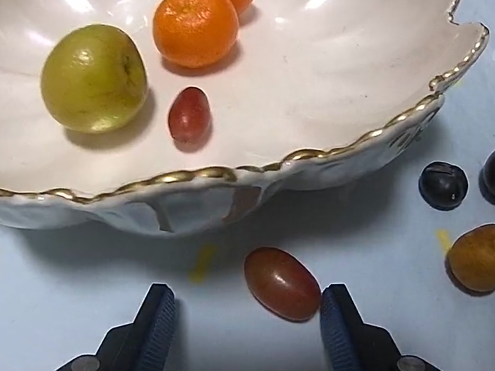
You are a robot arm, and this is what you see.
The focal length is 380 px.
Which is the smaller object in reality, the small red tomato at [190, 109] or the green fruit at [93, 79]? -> the small red tomato
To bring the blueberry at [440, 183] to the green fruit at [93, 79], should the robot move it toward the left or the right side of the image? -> left
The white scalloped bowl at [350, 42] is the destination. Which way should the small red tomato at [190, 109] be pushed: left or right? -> right
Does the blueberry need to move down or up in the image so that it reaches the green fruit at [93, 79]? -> up
